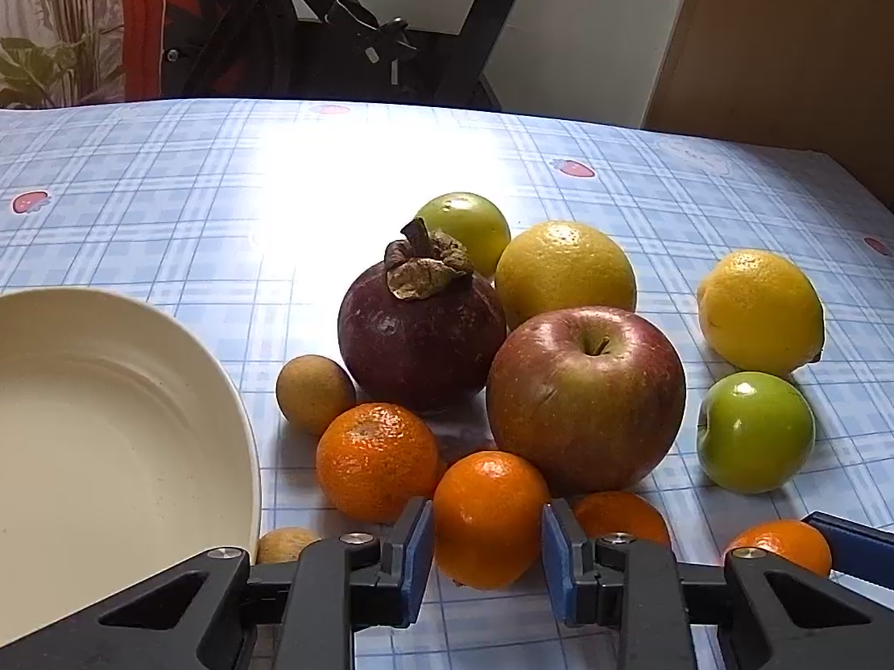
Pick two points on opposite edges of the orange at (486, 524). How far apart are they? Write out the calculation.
Real span ≈ 3.9 cm
Endpoints: (476, 587), (498, 451)
Span in pixels = √((498 − 476)² + (587 − 451)²) = 138 px
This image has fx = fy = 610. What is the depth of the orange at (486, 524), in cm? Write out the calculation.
Depth = focal length × real span / span in pixels = 610 × 3.9 / 138 = 17.2 cm
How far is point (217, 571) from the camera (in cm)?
8.5
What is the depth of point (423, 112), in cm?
42.2
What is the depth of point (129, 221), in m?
0.28
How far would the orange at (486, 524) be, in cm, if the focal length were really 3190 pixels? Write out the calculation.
Depth = focal length × real span / span in pixels = 3190 × 3.9 / 138 = 90.2 cm
